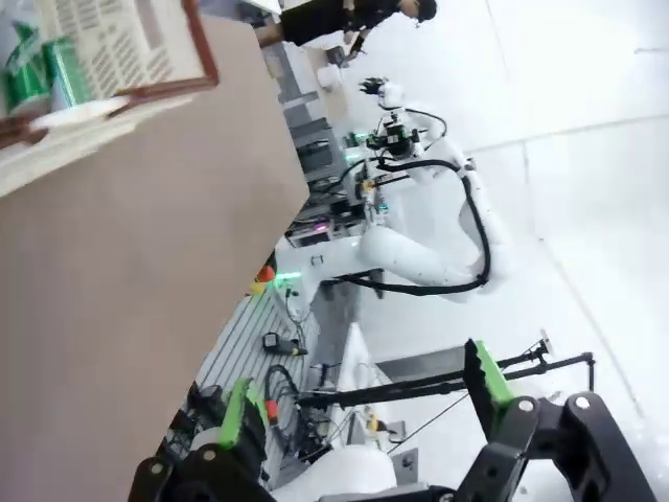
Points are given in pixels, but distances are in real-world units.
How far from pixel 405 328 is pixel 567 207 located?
2.41m

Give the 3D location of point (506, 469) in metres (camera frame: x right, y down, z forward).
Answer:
(0.038, 0.046, 0.068)

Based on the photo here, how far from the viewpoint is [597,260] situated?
10.698 feet

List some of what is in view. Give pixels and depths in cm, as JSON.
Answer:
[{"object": "green can", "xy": [68, 73], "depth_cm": 32.2}, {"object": "basket", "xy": [157, 46], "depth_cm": 32.4}]

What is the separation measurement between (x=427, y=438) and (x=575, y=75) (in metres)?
3.82

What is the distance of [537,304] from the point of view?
324.1 centimetres

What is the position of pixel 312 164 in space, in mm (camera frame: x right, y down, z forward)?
(-162, -672, 2698)

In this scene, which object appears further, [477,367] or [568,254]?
[568,254]

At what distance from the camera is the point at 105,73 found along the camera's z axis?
1.120ft

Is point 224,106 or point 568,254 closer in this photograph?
point 224,106

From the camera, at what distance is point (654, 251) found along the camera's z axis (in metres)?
2.90

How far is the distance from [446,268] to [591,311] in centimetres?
277.6

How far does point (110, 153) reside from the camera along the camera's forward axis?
0.42m

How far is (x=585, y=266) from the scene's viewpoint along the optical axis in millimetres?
3289

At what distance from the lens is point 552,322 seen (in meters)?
2.98

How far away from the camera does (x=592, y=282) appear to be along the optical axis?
3.08 meters

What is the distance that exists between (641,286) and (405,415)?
8.283 feet
